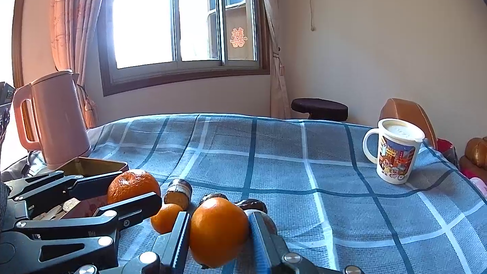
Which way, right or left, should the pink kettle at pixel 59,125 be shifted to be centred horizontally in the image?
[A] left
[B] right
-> [B]
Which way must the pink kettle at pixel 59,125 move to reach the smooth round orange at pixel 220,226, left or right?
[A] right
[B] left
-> [A]
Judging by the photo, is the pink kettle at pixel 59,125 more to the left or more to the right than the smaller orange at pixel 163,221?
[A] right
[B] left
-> [B]
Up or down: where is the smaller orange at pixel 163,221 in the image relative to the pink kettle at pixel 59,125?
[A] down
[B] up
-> [A]
